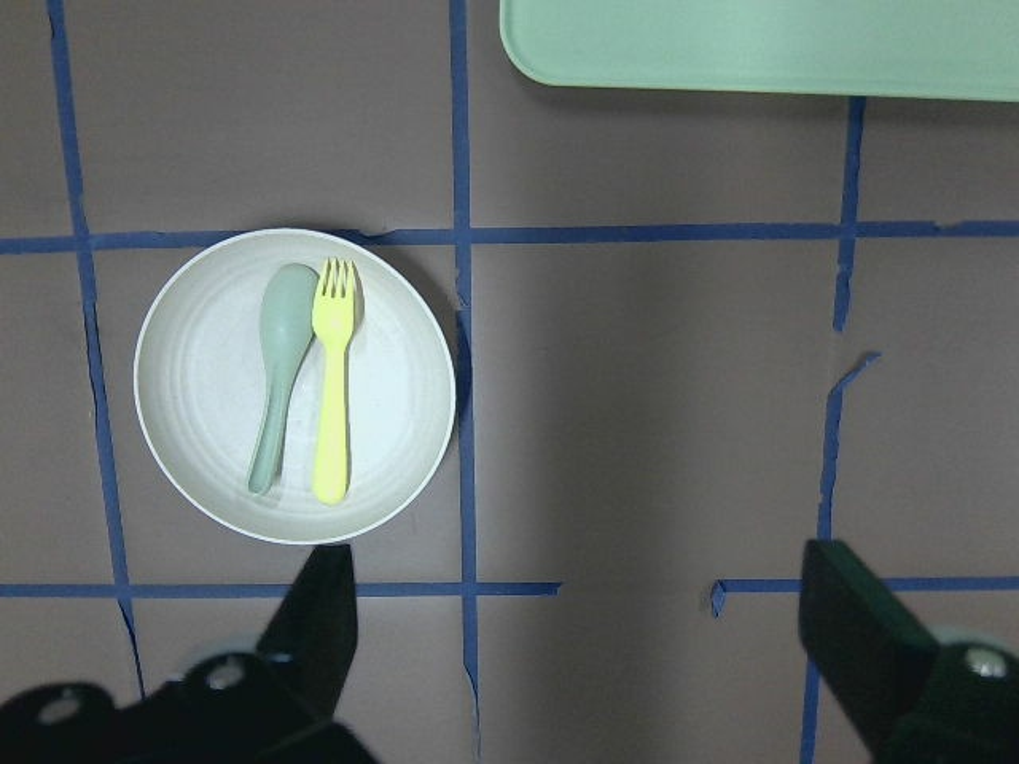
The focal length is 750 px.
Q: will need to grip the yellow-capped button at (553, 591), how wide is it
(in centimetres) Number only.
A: No yellow-capped button in view
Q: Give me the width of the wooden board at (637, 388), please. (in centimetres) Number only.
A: No wooden board visible
